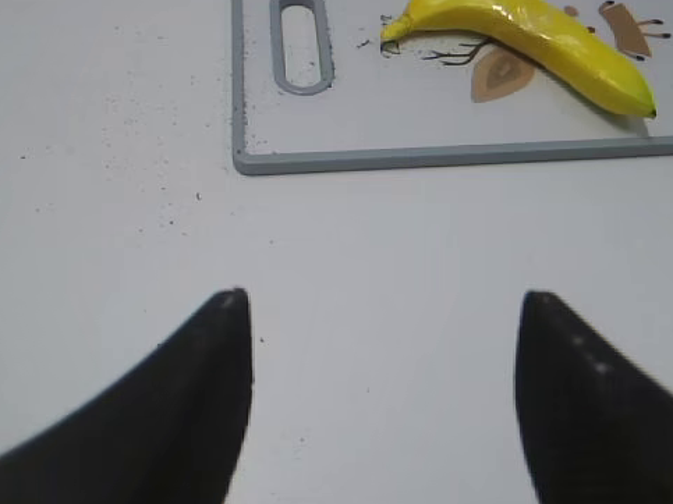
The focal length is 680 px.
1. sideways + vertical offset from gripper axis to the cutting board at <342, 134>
left: 0.024 metres, down: 0.064 metres
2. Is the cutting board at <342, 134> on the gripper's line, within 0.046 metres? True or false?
false
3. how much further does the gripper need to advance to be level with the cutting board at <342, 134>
around 0.314 metres
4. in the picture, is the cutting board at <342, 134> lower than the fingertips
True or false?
false
